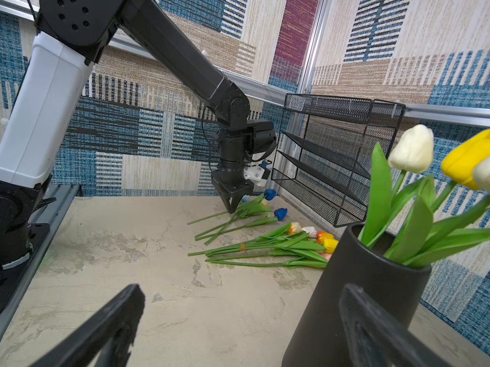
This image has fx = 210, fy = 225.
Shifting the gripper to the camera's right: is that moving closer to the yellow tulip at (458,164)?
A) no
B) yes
B) yes
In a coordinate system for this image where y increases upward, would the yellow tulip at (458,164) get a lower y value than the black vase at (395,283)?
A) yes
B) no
B) no
